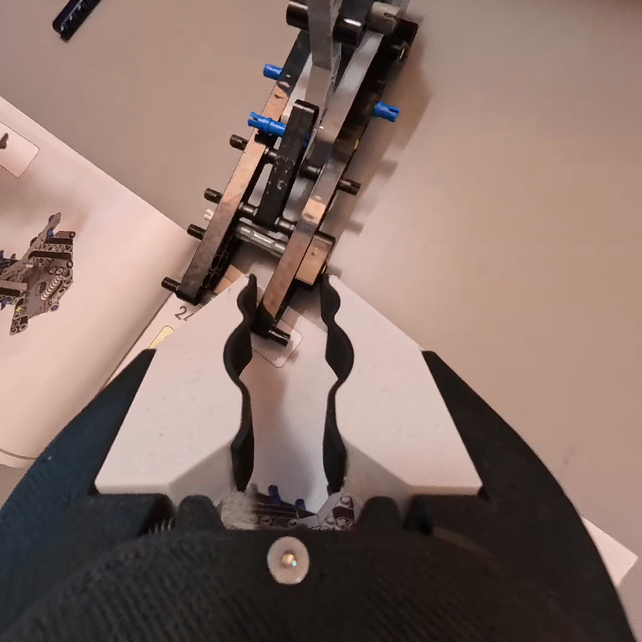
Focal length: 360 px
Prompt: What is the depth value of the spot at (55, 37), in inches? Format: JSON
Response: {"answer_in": 7.7}

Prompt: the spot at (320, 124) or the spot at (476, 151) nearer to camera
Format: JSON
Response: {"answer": "spot at (320, 124)"}

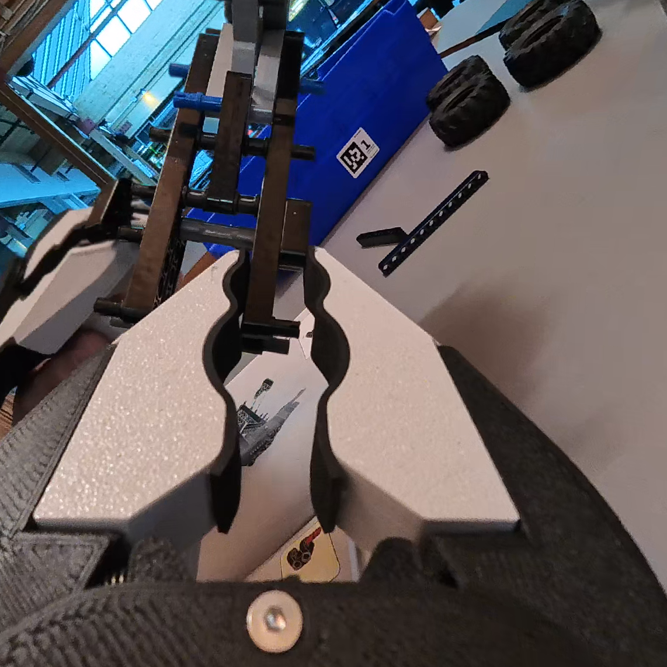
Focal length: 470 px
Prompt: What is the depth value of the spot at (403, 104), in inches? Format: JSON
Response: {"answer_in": 18.3}

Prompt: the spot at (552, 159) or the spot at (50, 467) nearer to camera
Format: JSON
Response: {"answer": "spot at (50, 467)"}

